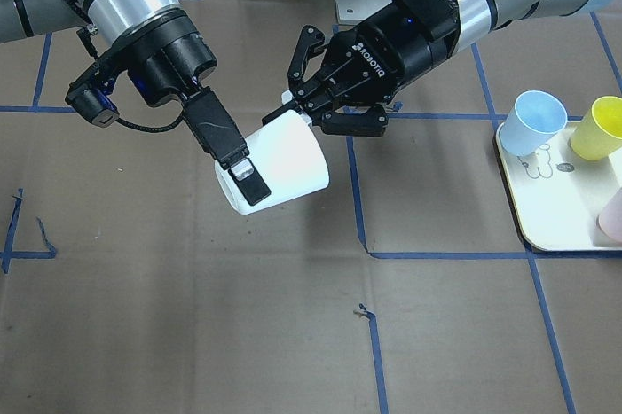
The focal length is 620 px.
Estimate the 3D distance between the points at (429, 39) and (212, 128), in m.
0.219
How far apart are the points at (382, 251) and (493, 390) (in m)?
0.221
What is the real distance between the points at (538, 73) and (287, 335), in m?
0.628
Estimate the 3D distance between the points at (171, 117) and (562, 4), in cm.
55.2
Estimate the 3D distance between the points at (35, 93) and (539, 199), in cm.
78.7
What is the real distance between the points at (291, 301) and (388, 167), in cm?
26.2
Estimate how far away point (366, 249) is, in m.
0.866
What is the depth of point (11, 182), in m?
0.897
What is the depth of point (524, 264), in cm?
86.9
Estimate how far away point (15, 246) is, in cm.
84.8
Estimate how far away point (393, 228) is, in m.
0.889
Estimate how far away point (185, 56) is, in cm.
52.7
